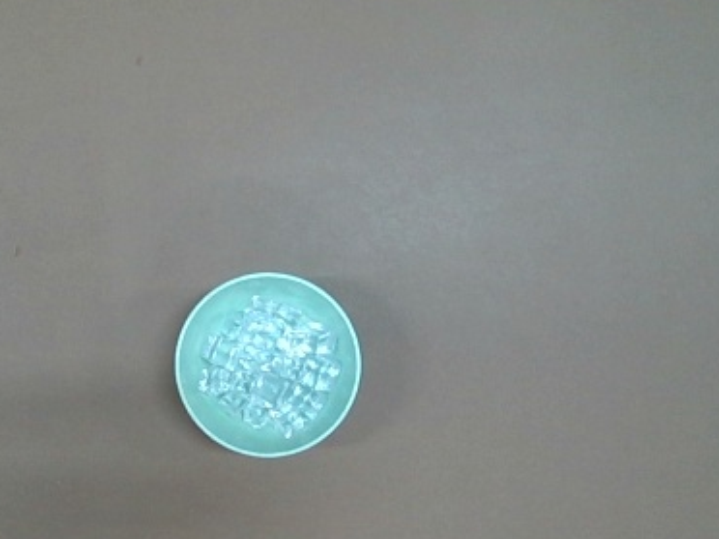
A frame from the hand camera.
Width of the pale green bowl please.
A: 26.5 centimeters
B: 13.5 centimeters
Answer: B: 13.5 centimeters
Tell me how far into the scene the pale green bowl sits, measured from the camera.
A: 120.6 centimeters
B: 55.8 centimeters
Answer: B: 55.8 centimeters
